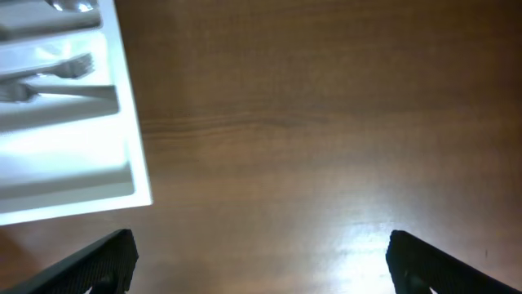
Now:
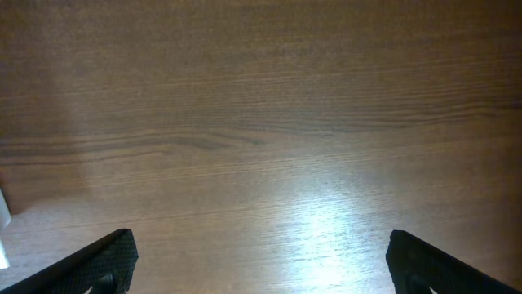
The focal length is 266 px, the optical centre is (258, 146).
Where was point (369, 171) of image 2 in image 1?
[413, 146]
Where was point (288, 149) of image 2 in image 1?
[347, 127]
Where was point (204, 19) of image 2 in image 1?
[286, 33]
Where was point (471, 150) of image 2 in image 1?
[503, 128]
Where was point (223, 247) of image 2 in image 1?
[295, 208]
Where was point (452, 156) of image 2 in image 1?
[485, 133]
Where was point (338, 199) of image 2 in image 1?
[389, 169]
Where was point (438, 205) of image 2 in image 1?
[478, 177]
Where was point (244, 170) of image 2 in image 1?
[313, 143]
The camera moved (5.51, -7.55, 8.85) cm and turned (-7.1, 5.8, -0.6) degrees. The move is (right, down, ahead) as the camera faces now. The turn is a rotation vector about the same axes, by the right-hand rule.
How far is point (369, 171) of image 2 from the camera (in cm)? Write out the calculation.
Same point in image 1: (413, 146)
Lens distortion: small
With the camera's turn undone = (413, 146) rotated by (7.1, -5.8, 0.6) degrees = (380, 115)
Disparity in y = 115 - 171 = -56 px
Pixels from centre = 115 - 146 = -31 px
Depth = (focal length * move down - pixels from centre * move ahead) / disparity = (266 * (-7.55) - (-31) * 8.85) / (-56) = (-2008.3 - (-274.35)) / (-56) = -1733.95 / (-56) = 31.0 cm
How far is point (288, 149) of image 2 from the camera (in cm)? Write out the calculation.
Same point in image 1: (347, 127)
Lens distortion: small
With the camera's turn undone = (347, 127) rotated by (7.1, -5.8, 0.6) degrees = (319, 95)
Disparity in y = 95 - 149 = -54 px
Pixels from centre = 95 - 146 = -51 px
Depth = (focal length * move down - pixels from centre * move ahead) / disparity = (266 * (-7.55) - (-51) * 8.85) / (-54) = (-2008.3 - (-451.35)) / (-54) = -1556.95 / (-54) = 28.8 cm
